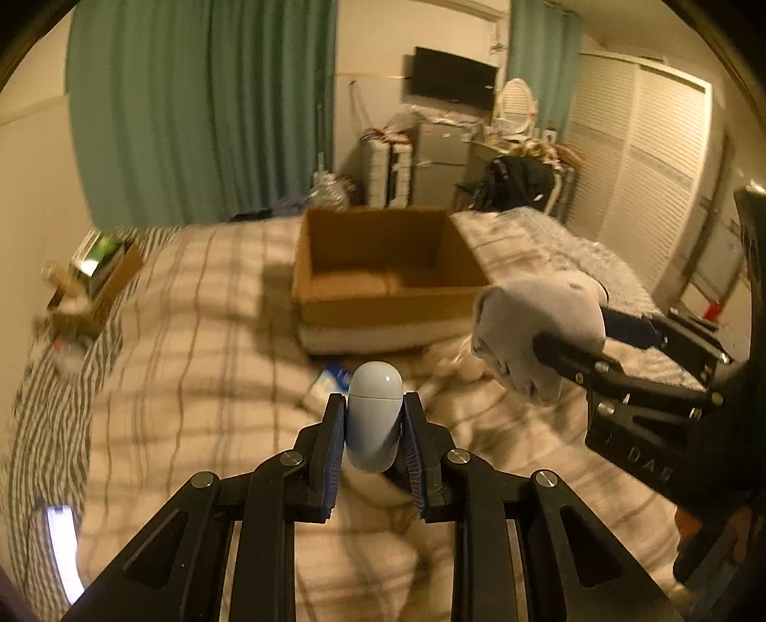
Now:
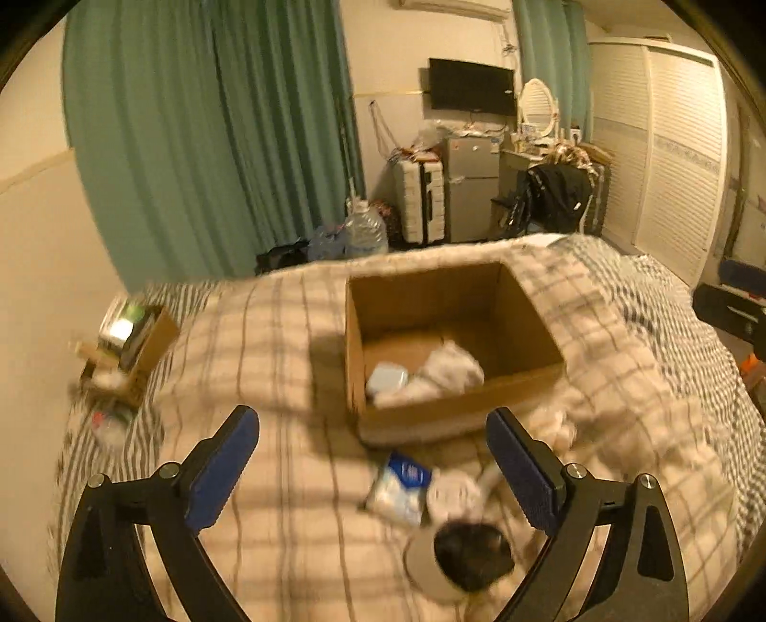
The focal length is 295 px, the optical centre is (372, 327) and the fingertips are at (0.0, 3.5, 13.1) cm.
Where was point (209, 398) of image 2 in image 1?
[168, 305]
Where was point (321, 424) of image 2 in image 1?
[267, 330]
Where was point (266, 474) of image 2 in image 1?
[212, 368]
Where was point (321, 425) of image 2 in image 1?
[267, 330]
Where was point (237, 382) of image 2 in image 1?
[196, 292]
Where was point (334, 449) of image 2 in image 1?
[277, 352]
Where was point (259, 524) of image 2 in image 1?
[200, 412]
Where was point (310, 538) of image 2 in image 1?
[247, 425]
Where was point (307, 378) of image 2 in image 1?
[258, 293]
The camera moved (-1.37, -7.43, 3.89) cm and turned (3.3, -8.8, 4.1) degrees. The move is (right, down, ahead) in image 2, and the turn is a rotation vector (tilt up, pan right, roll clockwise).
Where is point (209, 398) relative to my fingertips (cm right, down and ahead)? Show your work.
In image 1: (168, 305)
Lens distortion: too large to triangulate
Estimated depth: about 30.1 cm
Right of the camera: about -19.1 cm
Down from the camera: about 8.3 cm
Offset = (right, down, depth) - fingertips = (-19.1, 8.3, 30.1) - (0.0, 3.5, 13.1) = (-19.1, 4.8, 17.0) cm
Would closing now pinch that exact spot? no
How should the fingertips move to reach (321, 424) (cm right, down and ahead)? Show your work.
In image 1: (267, 330)
Lens distortion: small
Corrected for the turn = (267, 330) rotated by (-3.3, 8.8, -4.1) degrees = (317, 352)
Shift in y = 352 - 424 = -72 px
Pixels from centre = 352 - 327 = 25 px
Depth = (focal length * move down - pixels from centre * move ahead) / shift = (295 * (-7.43) - 25 * 3.89) / (-72) = (-2191.85 - 97.25) / (-72) = -2289.1 / (-72) = 31.8 cm
Right of the camera: about -5.7 cm
Down from the camera: about 11.0 cm
Offset = (right, down, depth) - fingertips = (-5.7, 11.0, 31.8) - (0.0, 3.5, 13.1) = (-5.7, 7.5, 18.7) cm
Would closing now pinch that exact spot? no
